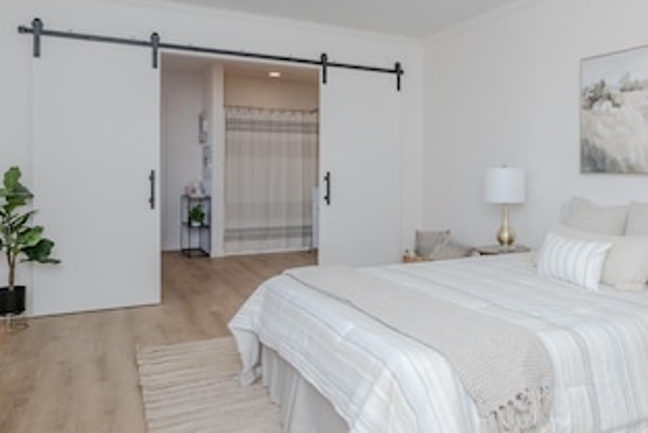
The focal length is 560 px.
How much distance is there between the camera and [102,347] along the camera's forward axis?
4.06m

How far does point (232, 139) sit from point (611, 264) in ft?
19.3

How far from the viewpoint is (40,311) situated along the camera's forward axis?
4868 mm

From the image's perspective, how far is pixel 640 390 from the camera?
201cm

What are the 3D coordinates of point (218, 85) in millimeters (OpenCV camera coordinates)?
(-1277, -1677, 7422)

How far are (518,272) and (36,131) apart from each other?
12.4ft

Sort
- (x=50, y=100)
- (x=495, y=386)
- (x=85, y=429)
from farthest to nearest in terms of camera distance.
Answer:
(x=50, y=100)
(x=85, y=429)
(x=495, y=386)

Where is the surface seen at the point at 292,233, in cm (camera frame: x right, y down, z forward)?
(-37, 21, 820)

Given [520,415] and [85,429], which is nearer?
[520,415]

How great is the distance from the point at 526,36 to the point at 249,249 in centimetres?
492

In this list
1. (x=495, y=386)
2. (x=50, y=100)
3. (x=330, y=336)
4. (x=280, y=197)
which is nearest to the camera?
(x=495, y=386)

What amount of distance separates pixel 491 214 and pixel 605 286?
226 centimetres

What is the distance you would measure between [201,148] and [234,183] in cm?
92

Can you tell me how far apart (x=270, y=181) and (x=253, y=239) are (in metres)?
0.82

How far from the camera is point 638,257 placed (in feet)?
8.45

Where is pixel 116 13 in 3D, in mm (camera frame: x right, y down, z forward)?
(-1637, -1670, 4871)

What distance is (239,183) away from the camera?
7.86 m

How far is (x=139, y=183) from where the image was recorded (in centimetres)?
505

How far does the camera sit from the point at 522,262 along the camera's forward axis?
3.42 metres

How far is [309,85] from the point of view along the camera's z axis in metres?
8.11

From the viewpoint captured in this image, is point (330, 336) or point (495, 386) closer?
point (495, 386)

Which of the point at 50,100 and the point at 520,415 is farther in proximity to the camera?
the point at 50,100

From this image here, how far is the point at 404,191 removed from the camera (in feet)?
19.5
